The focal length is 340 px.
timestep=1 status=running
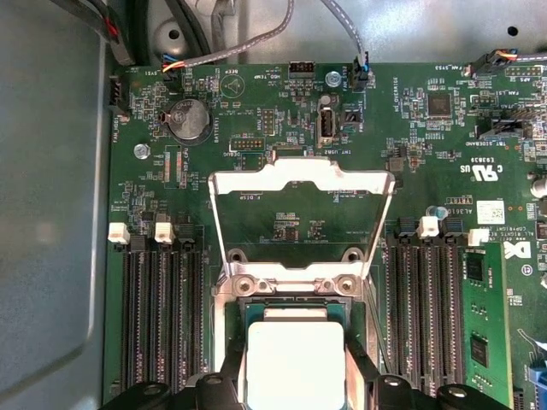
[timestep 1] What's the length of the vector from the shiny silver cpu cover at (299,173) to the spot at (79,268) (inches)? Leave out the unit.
4.2
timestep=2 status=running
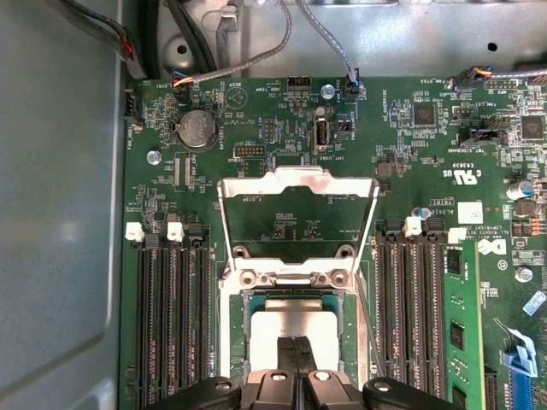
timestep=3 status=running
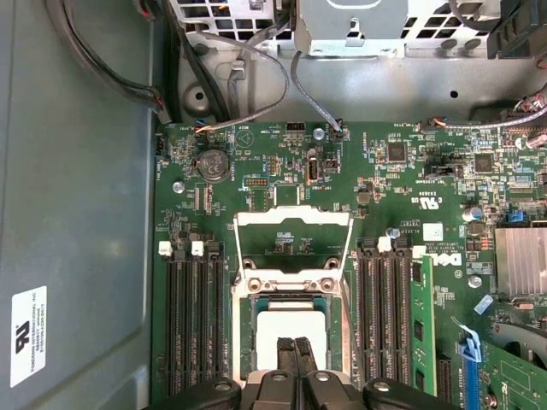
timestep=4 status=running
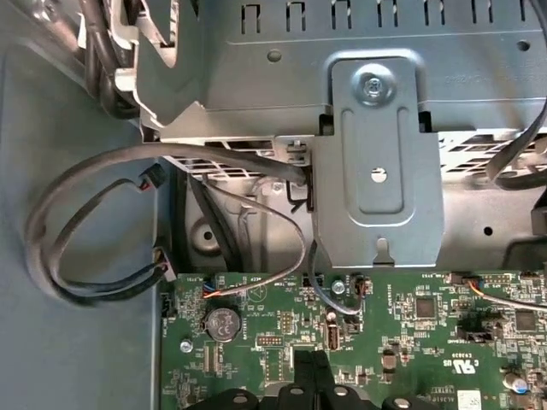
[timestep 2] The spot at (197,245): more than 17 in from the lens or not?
no
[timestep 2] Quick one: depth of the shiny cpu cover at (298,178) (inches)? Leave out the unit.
4.9
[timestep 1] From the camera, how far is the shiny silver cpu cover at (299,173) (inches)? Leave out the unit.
4.2
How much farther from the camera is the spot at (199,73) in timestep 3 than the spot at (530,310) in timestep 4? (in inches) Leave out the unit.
1.7
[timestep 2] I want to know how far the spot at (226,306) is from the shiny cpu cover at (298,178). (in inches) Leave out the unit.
3.4
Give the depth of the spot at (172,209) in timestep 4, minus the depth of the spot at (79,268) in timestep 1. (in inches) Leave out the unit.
3.2
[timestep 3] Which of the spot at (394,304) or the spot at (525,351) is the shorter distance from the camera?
spot at (525,351)
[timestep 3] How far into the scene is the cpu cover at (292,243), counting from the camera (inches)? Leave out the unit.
8.8
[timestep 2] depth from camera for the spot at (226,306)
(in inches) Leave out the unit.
6.9
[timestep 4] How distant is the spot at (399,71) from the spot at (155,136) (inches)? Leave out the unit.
4.1
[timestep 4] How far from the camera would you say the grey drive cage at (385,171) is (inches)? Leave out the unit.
5.2
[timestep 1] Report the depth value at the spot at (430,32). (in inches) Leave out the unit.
7.2
